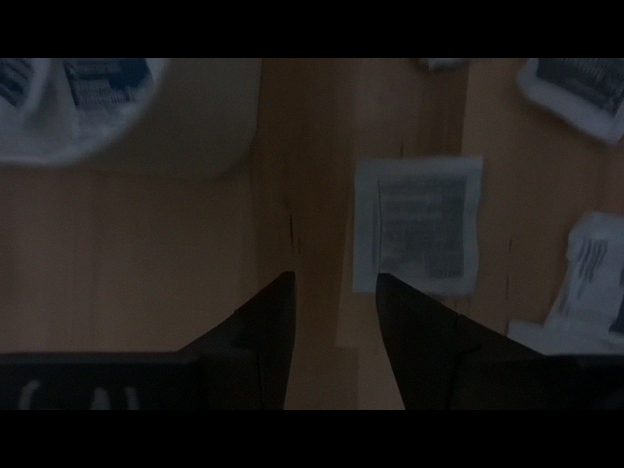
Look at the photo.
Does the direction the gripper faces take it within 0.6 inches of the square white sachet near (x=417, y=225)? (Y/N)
N.
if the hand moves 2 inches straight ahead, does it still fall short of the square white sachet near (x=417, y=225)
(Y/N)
N.
